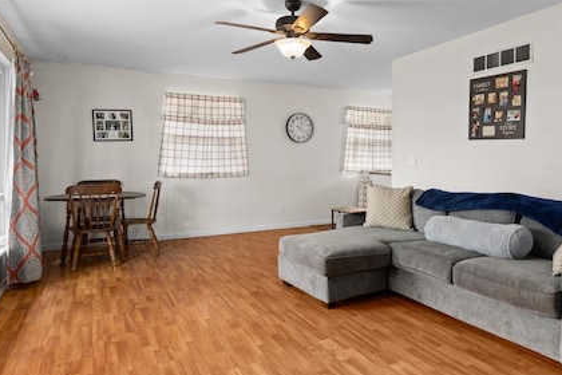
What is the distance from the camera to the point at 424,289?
308 cm

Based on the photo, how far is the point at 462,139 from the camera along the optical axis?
3.94 meters

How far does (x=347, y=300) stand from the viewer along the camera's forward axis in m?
3.40

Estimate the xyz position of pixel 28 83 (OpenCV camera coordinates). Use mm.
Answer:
(-2487, -1048, 4407)

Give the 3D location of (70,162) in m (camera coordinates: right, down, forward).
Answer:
(-2.65, -0.33, 5.62)

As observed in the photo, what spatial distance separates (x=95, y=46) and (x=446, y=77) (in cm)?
371

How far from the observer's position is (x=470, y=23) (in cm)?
346

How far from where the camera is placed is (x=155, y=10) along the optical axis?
134 inches

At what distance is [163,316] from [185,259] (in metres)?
1.72

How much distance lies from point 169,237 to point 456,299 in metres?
4.30

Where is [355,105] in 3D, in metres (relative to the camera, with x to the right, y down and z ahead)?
(1.33, -1.46, 7.16)

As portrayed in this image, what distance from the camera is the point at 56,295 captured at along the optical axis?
3833mm

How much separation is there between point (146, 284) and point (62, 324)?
36.3 inches

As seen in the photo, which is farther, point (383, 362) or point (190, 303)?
point (190, 303)

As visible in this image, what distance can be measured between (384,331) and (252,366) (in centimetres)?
93

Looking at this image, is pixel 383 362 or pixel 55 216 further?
pixel 55 216

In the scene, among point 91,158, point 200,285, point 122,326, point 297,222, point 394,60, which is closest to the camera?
point 122,326

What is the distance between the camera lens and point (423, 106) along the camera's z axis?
4.41m

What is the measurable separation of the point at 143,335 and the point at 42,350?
0.57 m

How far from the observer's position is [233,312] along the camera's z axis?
3.26 m

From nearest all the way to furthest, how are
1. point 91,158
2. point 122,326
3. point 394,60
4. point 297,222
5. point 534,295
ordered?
point 534,295
point 122,326
point 394,60
point 91,158
point 297,222

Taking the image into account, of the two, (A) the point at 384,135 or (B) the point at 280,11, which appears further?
(A) the point at 384,135

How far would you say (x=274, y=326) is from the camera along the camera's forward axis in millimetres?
2973
